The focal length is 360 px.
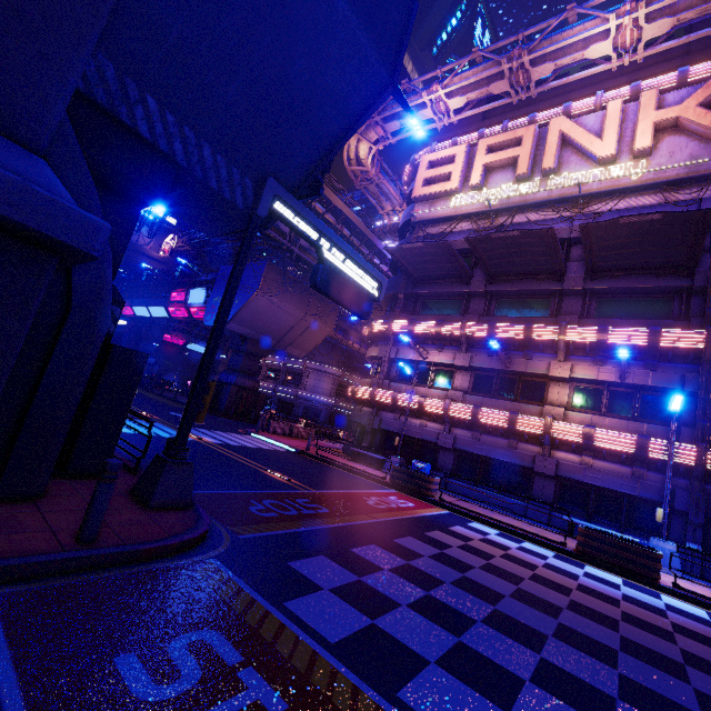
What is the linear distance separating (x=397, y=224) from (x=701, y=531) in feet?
115

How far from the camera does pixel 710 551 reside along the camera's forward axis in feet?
43.7

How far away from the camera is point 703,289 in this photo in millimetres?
15430

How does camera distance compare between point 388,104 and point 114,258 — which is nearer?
point 114,258

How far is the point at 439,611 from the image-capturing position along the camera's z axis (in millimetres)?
5785

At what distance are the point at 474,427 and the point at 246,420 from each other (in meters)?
20.4

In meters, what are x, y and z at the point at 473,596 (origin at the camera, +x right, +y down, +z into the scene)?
(2.25, 4.57, 6.76)

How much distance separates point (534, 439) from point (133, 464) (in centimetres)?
1686

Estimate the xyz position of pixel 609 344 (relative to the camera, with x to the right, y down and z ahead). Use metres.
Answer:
(11.72, -0.49, 16.41)

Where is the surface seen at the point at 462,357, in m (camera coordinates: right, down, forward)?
(6.24, 0.10, 20.70)

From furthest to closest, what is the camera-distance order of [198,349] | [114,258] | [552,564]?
[198,349]
[552,564]
[114,258]

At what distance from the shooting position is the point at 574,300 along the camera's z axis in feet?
60.9

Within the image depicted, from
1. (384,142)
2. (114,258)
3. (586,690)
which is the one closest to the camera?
(586,690)

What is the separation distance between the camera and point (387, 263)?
36562mm

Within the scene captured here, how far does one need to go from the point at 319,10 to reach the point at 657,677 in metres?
13.4

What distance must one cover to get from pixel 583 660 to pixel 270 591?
4883mm

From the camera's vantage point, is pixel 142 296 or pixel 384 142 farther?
pixel 142 296

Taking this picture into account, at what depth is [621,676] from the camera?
526cm

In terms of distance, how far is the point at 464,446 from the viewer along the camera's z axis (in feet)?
63.2

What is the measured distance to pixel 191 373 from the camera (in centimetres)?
5997

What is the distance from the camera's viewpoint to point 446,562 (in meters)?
8.24

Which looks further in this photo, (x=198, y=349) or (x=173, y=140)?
(x=198, y=349)

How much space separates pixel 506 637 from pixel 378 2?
42.4ft
